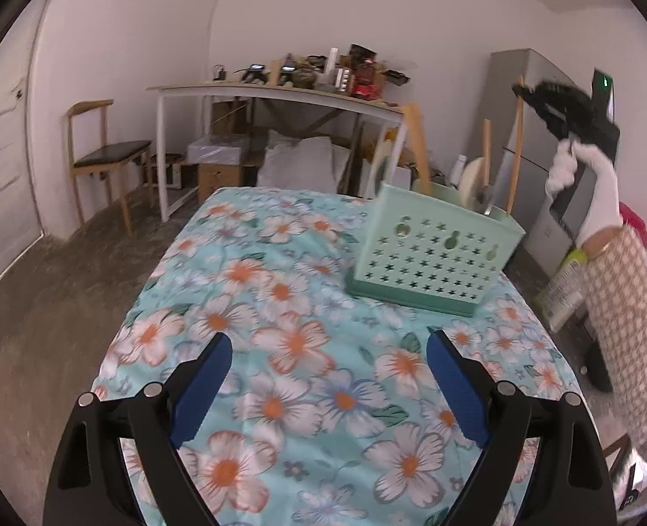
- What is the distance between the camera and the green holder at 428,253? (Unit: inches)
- Approx. 11.1 in
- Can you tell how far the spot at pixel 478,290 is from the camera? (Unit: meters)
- Approx. 0.306 m
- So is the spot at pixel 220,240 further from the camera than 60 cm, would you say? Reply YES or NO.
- NO
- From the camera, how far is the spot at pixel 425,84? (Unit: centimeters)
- Approx. 176.6 cm
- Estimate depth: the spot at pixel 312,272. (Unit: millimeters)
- Approx. 313 mm
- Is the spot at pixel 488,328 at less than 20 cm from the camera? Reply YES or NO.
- NO
